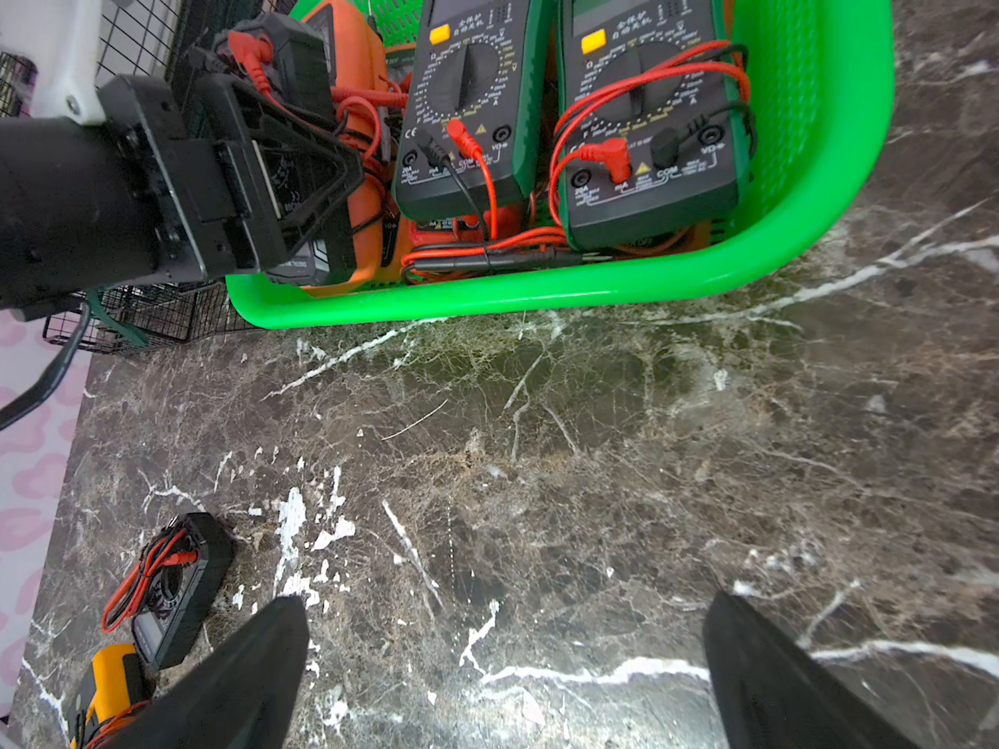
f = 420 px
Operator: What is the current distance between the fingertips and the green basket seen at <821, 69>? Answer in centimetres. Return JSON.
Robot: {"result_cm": 21.3}
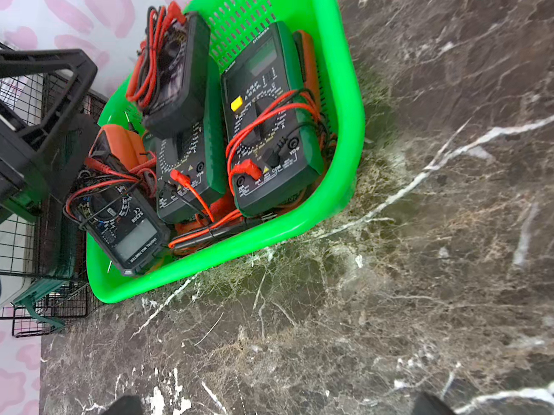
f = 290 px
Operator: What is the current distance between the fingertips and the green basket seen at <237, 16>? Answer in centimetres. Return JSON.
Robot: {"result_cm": 35.6}
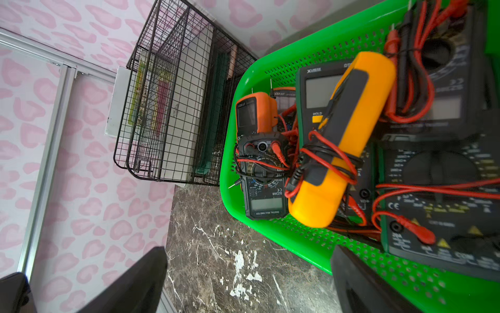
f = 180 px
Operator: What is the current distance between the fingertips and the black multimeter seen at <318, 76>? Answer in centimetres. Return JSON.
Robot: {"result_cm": 22.2}
